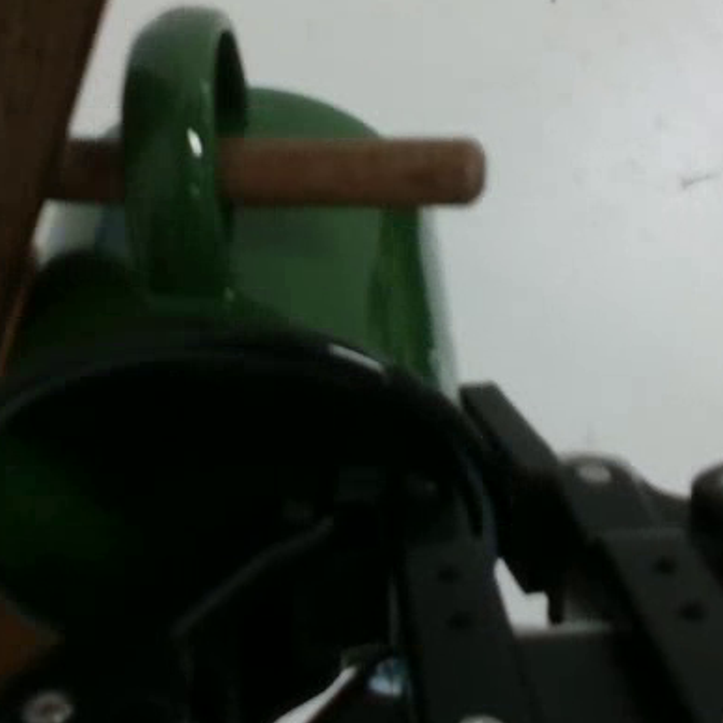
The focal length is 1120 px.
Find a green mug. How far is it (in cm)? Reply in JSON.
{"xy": [213, 354], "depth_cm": 14.3}
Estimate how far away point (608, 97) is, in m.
0.464
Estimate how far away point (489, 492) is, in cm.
16.5
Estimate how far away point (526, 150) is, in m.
0.425
